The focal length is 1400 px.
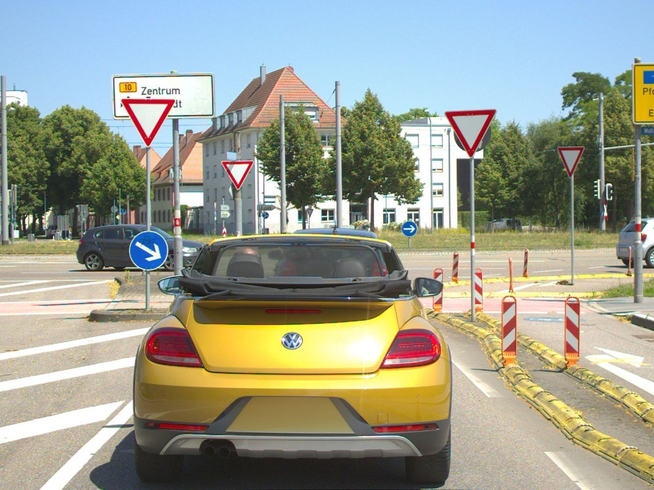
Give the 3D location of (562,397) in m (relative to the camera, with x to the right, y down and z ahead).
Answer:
(1.98, 1.28, 11.76)

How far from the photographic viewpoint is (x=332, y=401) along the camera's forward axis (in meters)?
7.12

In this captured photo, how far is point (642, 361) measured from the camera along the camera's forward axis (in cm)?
1563

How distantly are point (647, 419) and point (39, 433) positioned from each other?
15.3 ft

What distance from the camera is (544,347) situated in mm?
16599

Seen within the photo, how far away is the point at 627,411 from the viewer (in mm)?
11501

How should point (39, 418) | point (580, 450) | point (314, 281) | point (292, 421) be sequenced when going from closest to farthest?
point (292, 421), point (314, 281), point (580, 450), point (39, 418)

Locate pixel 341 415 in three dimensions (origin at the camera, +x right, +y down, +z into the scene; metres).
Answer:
(0.08, 0.87, 7.15)

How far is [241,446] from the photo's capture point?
7.15m

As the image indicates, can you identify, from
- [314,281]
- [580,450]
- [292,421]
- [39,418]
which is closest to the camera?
[292,421]

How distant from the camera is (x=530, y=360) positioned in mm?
15698

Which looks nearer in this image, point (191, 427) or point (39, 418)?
point (191, 427)

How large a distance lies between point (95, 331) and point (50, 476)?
11.0 metres

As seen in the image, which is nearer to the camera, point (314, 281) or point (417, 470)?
point (417, 470)

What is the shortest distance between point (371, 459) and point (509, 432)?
127 inches

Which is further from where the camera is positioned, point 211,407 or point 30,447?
point 30,447

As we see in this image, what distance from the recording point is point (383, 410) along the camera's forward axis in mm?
7137

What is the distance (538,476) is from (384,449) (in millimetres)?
1689

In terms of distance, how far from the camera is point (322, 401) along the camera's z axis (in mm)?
7122

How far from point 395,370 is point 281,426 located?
0.66 metres

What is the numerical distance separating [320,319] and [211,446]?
904mm

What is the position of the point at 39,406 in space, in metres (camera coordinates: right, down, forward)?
(-2.38, 1.33, 11.63)

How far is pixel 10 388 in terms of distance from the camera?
13007 mm
